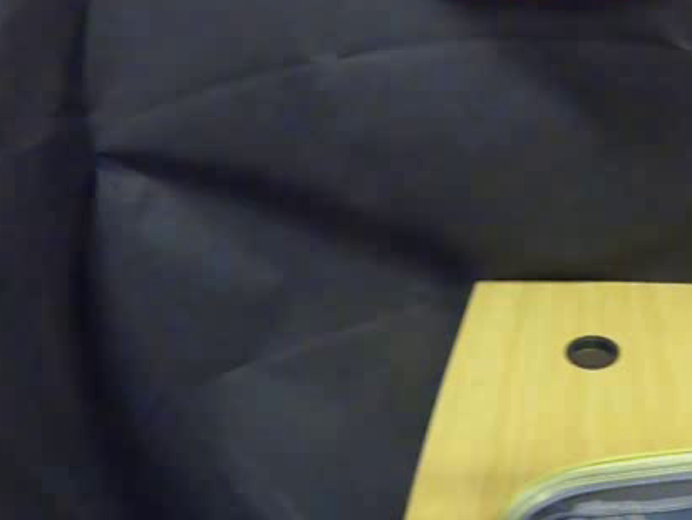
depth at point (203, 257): 69cm
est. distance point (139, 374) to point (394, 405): 36cm
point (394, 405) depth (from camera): 70cm
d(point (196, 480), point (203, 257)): 33cm
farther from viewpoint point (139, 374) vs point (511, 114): Point (139, 374)
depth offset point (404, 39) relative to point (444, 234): -11cm
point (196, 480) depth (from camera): 69cm
